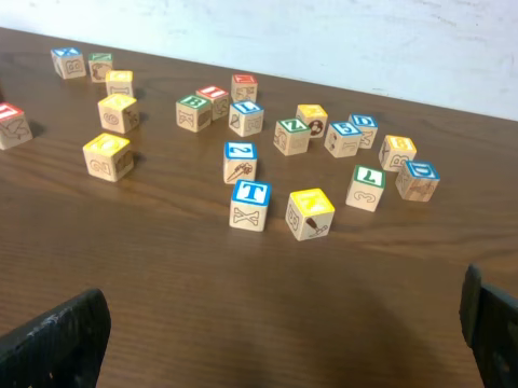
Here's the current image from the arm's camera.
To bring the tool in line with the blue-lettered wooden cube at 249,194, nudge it left.
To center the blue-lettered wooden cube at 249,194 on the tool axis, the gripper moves 1.1 inches to the left and 1.9 inches down.
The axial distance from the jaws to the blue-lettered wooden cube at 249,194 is 7.4 inches.
